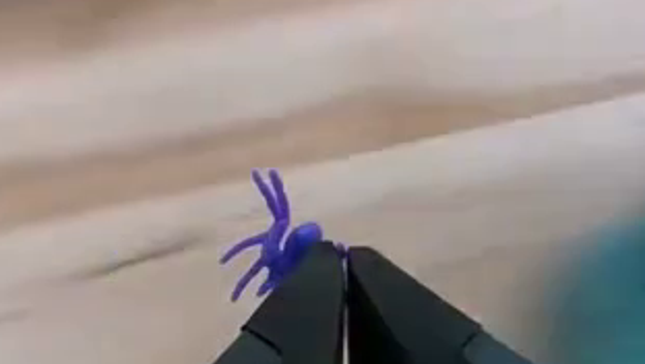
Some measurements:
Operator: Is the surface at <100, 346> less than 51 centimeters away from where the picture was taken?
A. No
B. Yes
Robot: B. Yes
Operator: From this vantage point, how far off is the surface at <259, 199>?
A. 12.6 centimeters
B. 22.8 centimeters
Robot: B. 22.8 centimeters
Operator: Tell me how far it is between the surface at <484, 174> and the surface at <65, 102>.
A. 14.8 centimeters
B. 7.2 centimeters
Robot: A. 14.8 centimeters
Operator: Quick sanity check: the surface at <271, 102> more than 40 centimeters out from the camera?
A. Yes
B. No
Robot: B. No
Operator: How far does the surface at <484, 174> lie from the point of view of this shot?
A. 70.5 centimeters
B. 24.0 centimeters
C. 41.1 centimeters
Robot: B. 24.0 centimeters
